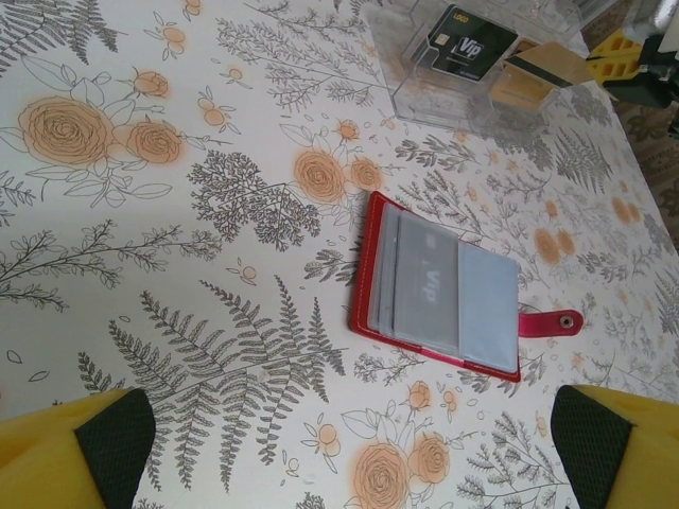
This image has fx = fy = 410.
> Q: lateral offset of the grey Vip card from the end effector's fingertips. Round it. Say it as you would aloud.
Six centimetres right
> Depth reading at the grey Vip card? Round it. Say it as you would aloud.
Twenty-nine centimetres
